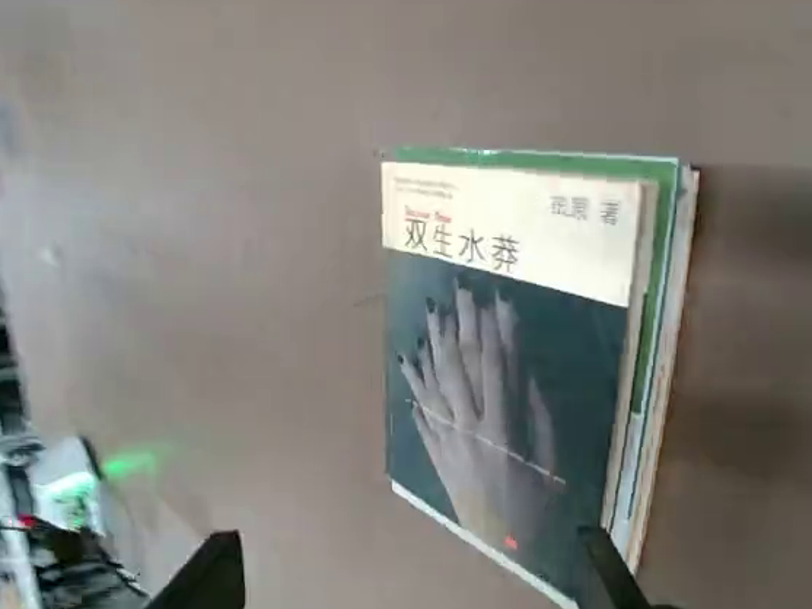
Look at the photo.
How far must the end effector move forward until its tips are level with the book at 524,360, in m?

0.132 m.

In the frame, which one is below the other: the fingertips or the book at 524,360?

The fingertips.

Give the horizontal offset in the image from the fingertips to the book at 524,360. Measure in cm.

4.8 cm right.

